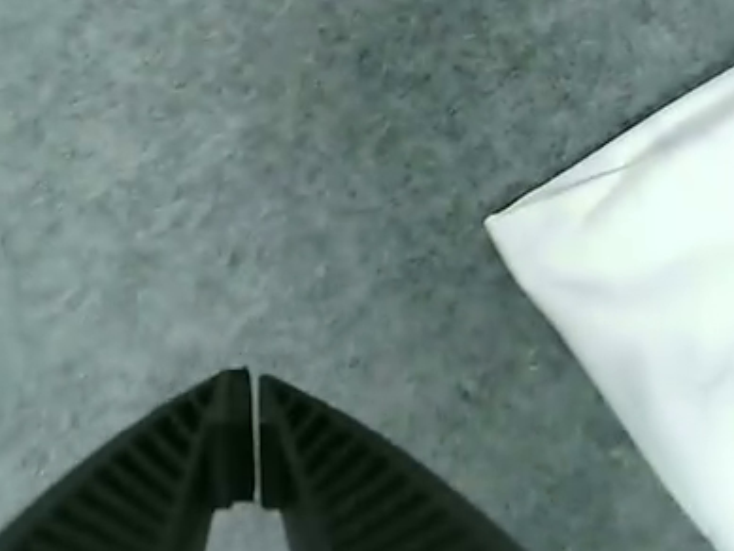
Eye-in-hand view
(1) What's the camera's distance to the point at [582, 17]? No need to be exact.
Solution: I'd estimate 0.28 m.
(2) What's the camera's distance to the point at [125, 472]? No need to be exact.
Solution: I'd estimate 0.11 m.
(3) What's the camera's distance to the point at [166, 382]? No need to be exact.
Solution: I'd estimate 0.28 m.
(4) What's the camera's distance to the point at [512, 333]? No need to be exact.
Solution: I'd estimate 0.27 m.
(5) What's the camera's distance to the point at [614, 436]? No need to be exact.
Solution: I'd estimate 0.27 m.
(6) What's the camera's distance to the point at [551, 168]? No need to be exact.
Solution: I'd estimate 0.28 m.
